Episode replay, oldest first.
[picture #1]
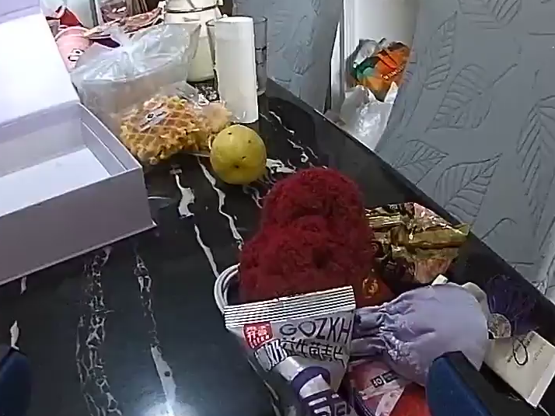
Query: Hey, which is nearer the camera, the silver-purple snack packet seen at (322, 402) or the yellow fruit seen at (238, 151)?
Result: the silver-purple snack packet
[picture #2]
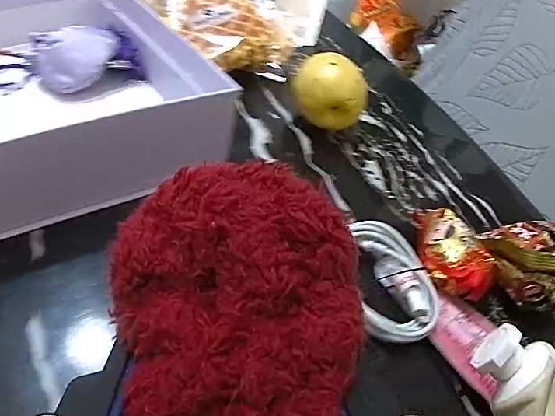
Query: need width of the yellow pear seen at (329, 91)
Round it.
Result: 6 centimetres
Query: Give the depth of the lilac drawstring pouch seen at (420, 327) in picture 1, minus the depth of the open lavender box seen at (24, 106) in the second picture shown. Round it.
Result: -8 centimetres
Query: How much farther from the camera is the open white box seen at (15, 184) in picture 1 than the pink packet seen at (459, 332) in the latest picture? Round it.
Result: 28 centimetres
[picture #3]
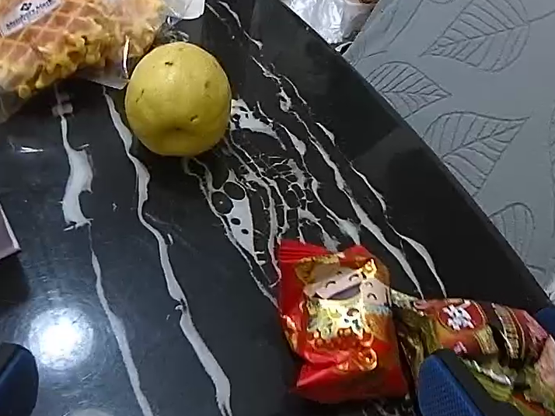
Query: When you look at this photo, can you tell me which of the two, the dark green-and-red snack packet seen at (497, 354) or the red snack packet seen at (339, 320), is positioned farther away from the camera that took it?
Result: the red snack packet
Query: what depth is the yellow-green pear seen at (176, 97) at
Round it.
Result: 21 centimetres
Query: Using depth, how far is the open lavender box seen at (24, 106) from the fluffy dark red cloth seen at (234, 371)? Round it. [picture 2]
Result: 28 centimetres
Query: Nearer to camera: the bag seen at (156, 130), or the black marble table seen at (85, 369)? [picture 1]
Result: the black marble table
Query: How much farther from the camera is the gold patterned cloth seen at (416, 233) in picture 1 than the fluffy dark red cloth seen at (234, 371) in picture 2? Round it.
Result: 21 centimetres
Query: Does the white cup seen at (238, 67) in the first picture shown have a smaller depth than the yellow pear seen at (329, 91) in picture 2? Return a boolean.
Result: false
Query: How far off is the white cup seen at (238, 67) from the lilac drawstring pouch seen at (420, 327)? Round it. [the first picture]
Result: 41 centimetres
